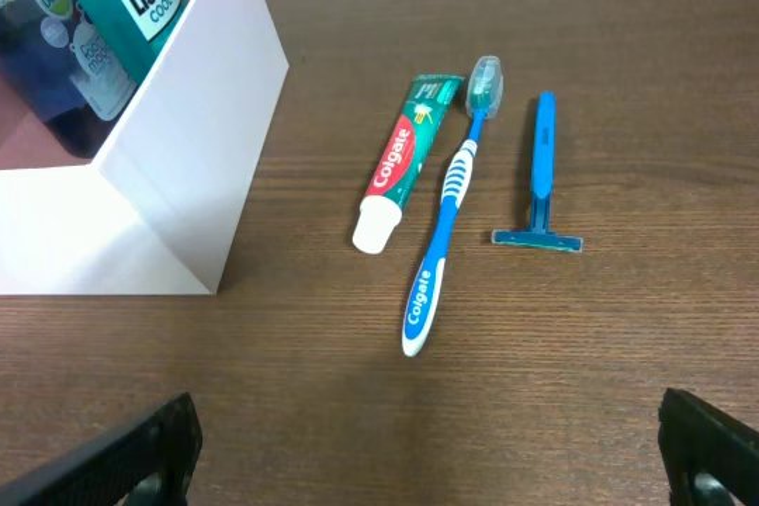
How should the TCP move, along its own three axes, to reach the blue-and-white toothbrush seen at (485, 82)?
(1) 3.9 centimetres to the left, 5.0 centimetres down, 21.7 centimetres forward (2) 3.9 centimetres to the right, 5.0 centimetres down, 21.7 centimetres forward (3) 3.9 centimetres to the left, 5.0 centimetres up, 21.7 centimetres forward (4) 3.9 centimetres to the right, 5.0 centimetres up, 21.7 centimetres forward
4
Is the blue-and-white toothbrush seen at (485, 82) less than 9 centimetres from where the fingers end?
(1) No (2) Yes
1
